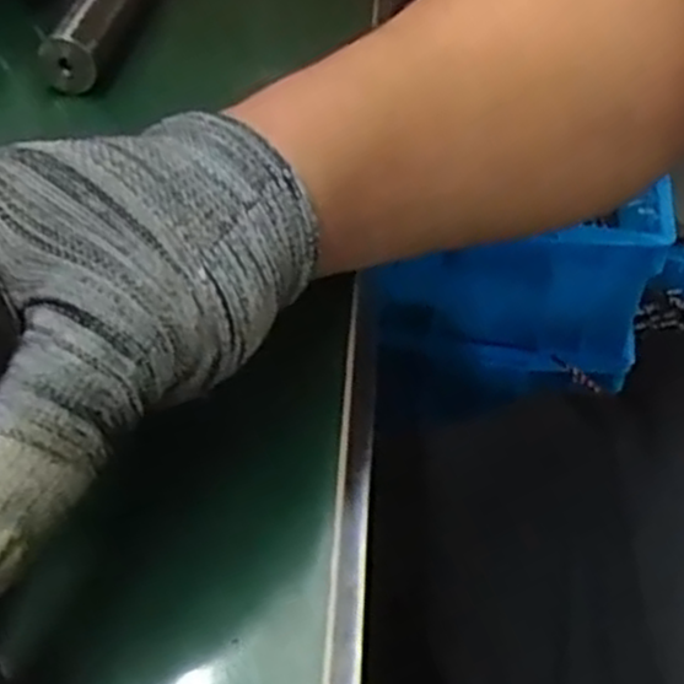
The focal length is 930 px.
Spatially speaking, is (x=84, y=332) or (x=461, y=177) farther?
(x=461, y=177)

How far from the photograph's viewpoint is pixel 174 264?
200mm

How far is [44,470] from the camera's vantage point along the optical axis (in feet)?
0.601

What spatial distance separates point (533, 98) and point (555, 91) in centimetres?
1.1

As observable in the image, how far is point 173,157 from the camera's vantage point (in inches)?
8.49

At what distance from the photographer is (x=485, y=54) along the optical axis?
28.6 centimetres

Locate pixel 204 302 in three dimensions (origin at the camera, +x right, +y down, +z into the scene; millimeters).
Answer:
(-30, -8, 205)

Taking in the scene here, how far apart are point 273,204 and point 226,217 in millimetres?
18

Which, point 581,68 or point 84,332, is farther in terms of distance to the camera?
point 581,68

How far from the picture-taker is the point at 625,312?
0.897 meters

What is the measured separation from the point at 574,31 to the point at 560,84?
0.017 meters

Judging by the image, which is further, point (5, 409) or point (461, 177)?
point (461, 177)

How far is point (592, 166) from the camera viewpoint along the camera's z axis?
323mm

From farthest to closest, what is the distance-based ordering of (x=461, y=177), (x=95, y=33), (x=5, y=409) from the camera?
(x=95, y=33) > (x=461, y=177) > (x=5, y=409)

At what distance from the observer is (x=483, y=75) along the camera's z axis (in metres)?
0.285

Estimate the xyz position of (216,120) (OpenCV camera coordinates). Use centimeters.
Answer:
(-3.0, -5.4, 23.1)

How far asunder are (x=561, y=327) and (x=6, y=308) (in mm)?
754

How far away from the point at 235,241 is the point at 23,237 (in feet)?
0.149

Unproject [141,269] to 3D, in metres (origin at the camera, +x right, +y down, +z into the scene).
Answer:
(-0.041, -0.015, 0.196)

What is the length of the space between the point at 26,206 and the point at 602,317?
0.769 meters

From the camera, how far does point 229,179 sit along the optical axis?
222 mm

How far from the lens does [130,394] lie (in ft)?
0.635

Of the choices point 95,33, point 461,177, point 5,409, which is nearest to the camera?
point 5,409
